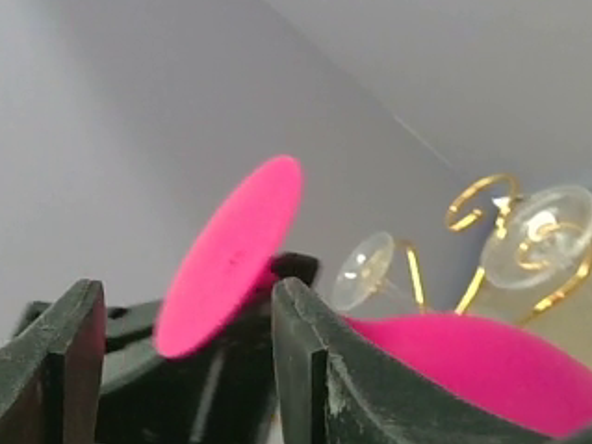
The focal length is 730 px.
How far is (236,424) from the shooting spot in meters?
0.255

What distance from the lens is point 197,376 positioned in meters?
0.245

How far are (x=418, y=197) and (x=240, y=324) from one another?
0.887 metres

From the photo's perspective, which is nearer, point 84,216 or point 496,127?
point 84,216

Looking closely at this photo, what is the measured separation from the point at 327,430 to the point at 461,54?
2.911ft

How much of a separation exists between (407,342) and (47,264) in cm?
67.7

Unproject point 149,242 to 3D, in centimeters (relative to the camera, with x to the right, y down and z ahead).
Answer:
(-18.4, 2.5, 89.8)

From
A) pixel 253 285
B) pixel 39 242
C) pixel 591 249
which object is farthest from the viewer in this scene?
pixel 39 242

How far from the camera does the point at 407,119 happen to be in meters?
1.091

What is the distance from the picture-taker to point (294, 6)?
38.95 inches

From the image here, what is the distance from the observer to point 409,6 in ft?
2.933

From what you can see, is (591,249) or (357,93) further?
(357,93)

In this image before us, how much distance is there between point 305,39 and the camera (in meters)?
1.030

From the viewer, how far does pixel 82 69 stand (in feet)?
2.884

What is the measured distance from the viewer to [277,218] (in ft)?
0.709

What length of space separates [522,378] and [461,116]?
0.818 meters

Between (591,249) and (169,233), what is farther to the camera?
(169,233)

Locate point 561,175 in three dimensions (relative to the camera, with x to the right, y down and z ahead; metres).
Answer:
(0.352, -0.063, 1.034)

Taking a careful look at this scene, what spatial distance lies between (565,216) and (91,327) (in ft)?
1.103

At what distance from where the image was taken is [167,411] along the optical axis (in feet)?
0.825

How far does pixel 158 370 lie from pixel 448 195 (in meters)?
0.930

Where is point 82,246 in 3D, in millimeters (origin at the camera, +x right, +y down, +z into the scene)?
(-259, 29, 860)

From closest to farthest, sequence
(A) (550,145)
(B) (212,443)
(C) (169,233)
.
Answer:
1. (B) (212,443)
2. (C) (169,233)
3. (A) (550,145)
